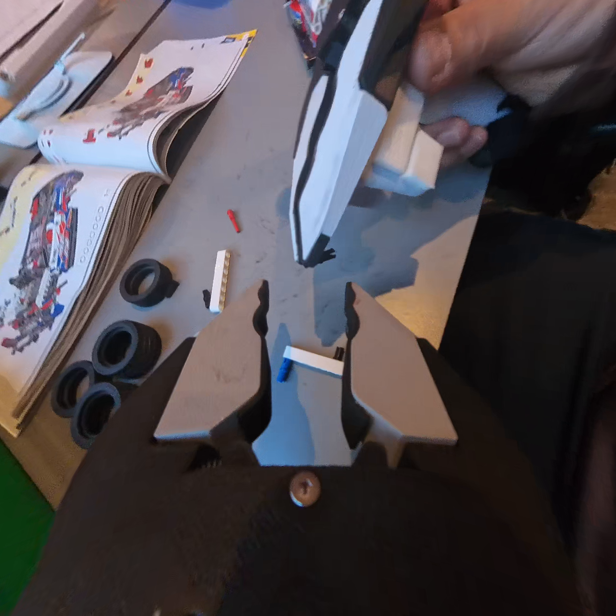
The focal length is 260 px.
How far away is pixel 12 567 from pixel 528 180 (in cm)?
113.5

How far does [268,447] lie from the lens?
16.1cm

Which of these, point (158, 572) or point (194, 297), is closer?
point (158, 572)

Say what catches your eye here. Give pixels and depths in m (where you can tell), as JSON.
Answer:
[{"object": "loose white beam", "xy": [220, 281], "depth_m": 0.207}, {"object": "tiny black pin", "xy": [326, 254]}, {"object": "open instruction booklet", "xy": [99, 160], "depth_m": 0.288}]

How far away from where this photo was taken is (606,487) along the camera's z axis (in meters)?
0.154

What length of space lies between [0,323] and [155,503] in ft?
1.094

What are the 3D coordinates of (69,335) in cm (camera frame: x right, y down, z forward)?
(-20.9, 2.4, 22.7)

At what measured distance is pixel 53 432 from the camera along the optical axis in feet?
0.674

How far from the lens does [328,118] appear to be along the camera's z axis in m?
0.108

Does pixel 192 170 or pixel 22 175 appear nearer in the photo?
pixel 192 170

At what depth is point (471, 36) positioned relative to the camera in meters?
0.101

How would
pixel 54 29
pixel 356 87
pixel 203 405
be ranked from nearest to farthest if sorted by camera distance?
pixel 203 405 < pixel 356 87 < pixel 54 29

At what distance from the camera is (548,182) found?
728 mm

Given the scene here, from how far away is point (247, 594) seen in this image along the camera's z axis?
0.038 meters

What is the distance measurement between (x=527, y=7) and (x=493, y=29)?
1.5 centimetres

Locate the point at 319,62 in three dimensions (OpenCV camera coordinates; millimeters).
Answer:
(7, -140, 148)

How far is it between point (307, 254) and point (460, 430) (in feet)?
0.271

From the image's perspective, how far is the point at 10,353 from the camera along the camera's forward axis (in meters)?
0.232
